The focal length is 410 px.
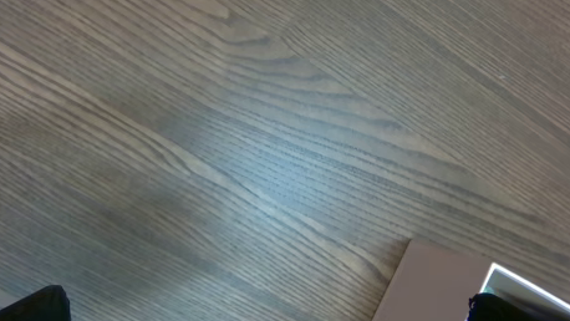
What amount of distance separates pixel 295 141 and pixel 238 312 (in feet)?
0.505

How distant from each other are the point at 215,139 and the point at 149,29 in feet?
0.344

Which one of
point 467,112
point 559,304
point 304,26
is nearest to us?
point 559,304

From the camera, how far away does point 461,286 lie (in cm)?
29.3

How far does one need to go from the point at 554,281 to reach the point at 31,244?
488 mm

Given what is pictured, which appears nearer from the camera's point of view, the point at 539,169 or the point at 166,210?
the point at 166,210

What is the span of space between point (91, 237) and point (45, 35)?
0.161 metres

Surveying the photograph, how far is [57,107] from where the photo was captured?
12.10 inches

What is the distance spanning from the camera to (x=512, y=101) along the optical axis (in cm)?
41.3

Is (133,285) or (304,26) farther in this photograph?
(304,26)

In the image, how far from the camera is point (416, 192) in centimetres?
38.3

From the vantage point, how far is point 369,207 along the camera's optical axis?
0.370 metres

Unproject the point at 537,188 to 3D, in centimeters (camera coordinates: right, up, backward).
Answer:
(25.6, -2.9, -41.7)

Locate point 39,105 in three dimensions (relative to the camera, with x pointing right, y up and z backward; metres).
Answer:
(-0.190, 0.043, -0.304)

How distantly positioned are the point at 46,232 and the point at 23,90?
11.0 centimetres

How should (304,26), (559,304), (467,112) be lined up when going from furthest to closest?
(467,112)
(304,26)
(559,304)

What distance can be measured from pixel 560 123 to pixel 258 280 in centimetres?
35.0

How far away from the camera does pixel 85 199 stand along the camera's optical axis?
0.310 m

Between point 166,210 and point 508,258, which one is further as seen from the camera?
point 508,258

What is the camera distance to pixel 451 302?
0.959ft

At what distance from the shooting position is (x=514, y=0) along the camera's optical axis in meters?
0.418

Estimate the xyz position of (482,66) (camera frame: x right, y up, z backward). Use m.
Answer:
(0.195, 0.093, -0.406)

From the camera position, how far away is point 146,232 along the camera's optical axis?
32.1 cm
